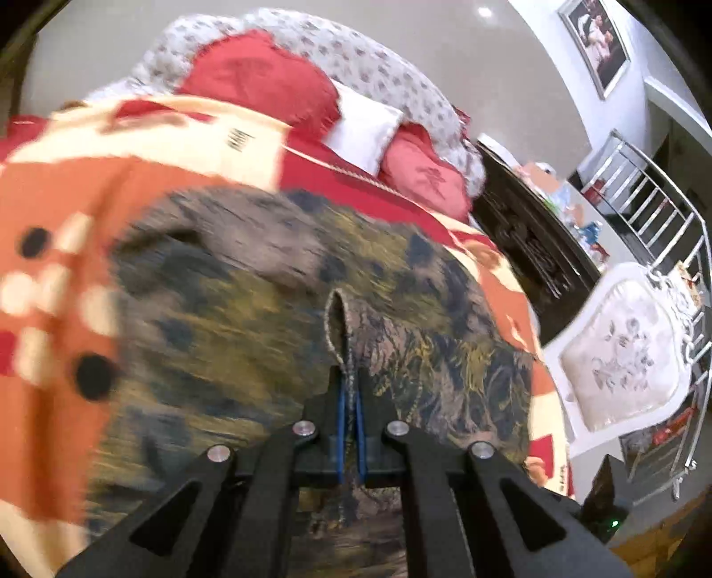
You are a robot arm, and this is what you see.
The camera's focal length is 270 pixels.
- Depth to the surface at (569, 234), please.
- 829 mm
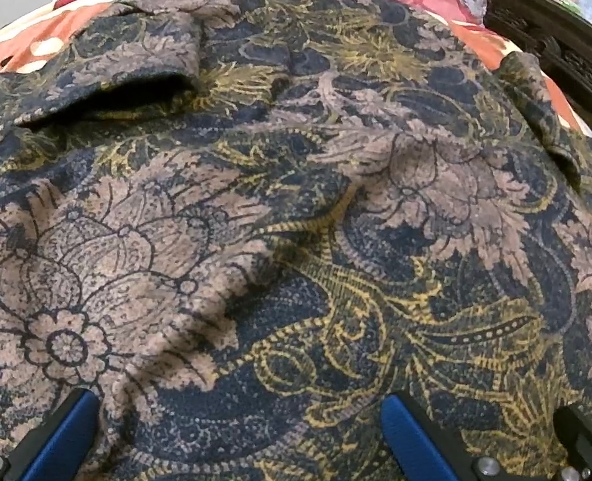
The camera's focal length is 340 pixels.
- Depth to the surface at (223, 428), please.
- 90 mm
